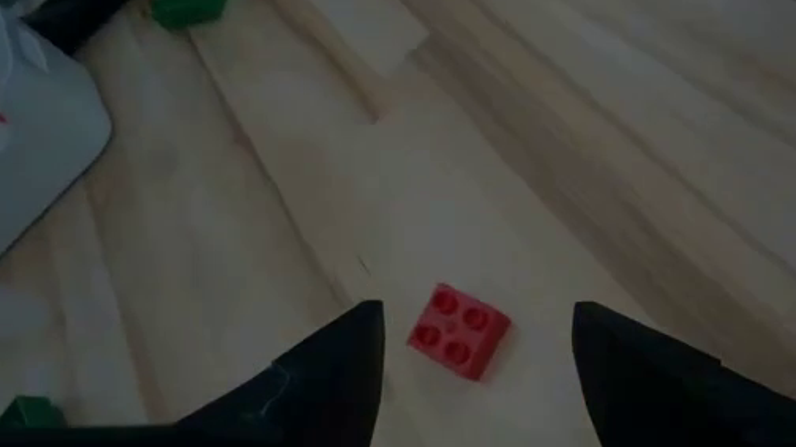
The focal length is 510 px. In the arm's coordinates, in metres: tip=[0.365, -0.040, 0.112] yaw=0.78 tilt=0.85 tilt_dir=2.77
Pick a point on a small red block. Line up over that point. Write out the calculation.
Small red block: pixel (458, 329)
Spot straight below the gripper: (585, 381)
Error right in the image ≈ -0.047 m
Error up in the image ≈ 0.022 m
Image right, in the arm's axes = (cos(yaw), sin(yaw)) = (cos(0.78), sin(0.78)) = (0.711, 0.703)
Image up, in the arm's axes = (-sin(yaw), cos(yaw)) = (-0.703, 0.711)
Move = error right · image right + error up · image up = -0.047 · (0.711, 0.703) + 0.022 · (-0.703, 0.711) = (-0.049, -0.017) m
Goal = tip + move = (0.365, -0.040) + (-0.049, -0.017) = (0.316, -0.057) m
Distance to move = √((-0.049)² + (-0.017)²) = 0.052 m
Already lined up (within 0.02 m)? 0.052 ≥ 0.02, so no
